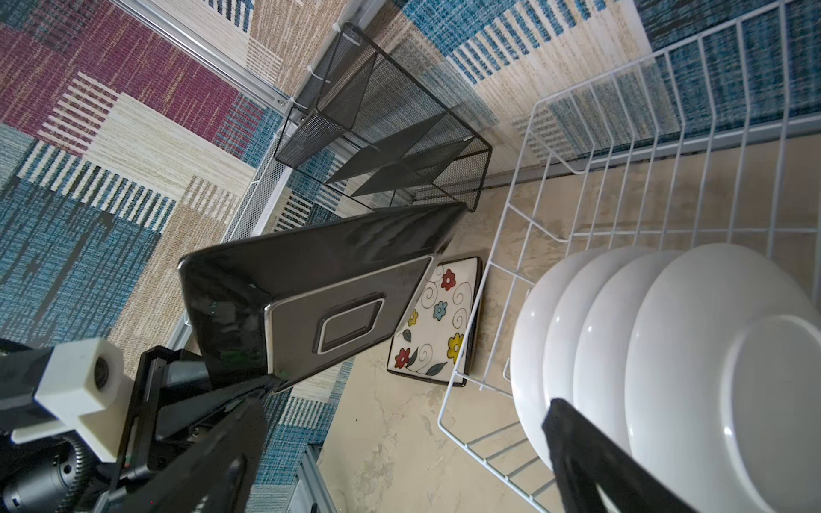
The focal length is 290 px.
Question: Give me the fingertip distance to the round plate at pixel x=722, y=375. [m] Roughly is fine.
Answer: 0.20

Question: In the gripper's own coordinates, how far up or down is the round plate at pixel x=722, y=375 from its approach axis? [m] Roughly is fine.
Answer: 0.05 down

